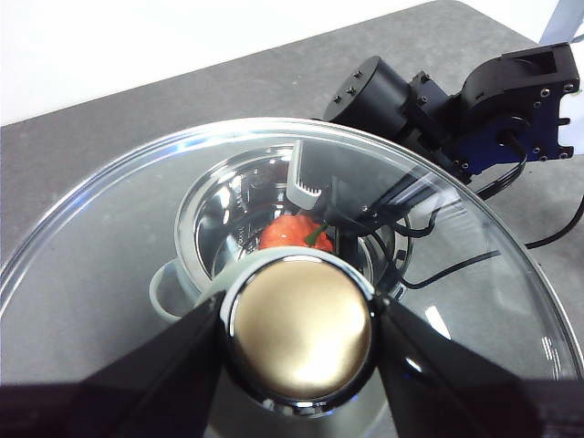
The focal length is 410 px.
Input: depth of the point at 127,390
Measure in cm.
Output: It's about 7.1 centimeters away.
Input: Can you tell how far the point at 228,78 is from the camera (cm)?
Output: The point at 228,78 sits about 82.4 centimeters away.
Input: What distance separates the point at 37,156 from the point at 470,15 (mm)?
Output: About 1019 millimeters apart.
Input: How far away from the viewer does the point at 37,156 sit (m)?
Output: It's roughly 0.666 meters from the lens.
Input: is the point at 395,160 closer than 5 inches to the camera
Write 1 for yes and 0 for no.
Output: 0
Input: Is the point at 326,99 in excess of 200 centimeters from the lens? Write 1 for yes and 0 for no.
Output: 0
